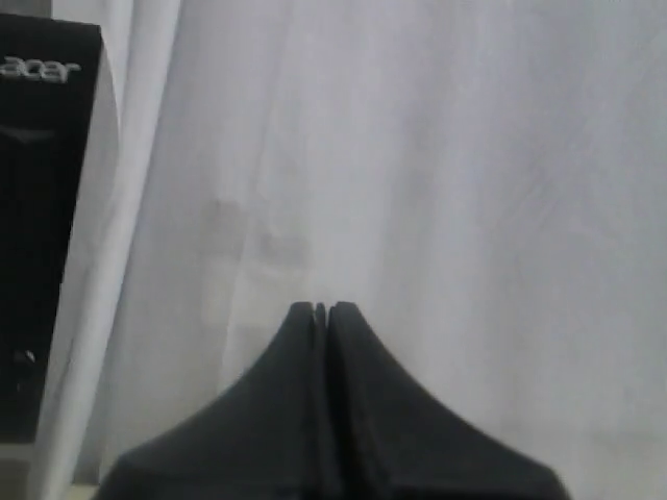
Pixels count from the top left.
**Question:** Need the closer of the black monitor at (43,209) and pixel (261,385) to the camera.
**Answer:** Pixel (261,385)

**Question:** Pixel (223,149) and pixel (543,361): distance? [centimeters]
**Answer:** 48.3 centimeters

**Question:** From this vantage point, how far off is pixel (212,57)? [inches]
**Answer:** 21.0 inches

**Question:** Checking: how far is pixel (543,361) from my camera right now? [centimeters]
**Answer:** 67.0 centimeters

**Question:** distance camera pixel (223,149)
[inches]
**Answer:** 21.8 inches

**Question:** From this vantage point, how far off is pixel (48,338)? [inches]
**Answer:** 25.2 inches

